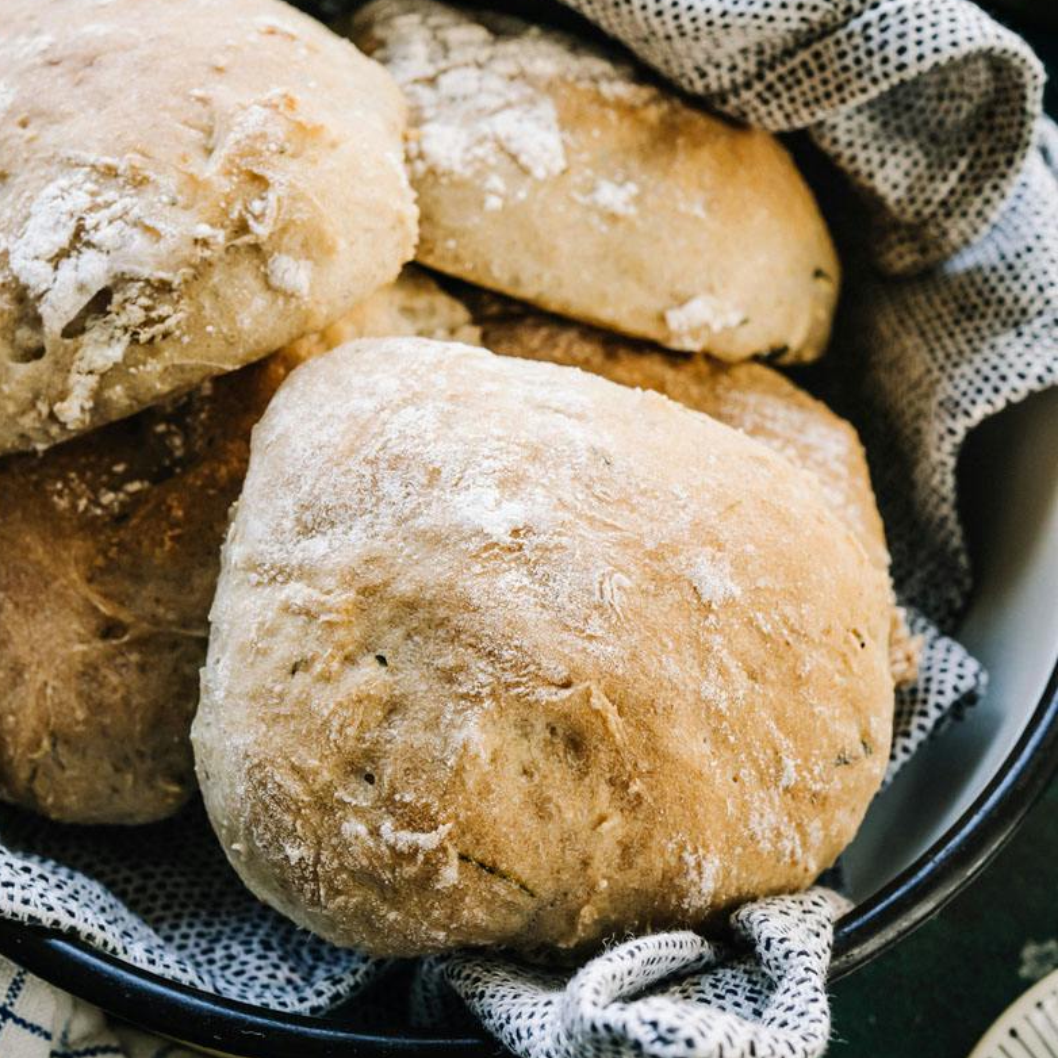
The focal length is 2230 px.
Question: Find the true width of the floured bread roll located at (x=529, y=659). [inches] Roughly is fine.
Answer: Around 4 inches.

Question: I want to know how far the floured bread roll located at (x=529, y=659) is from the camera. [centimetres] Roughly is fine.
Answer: Around 33 centimetres.

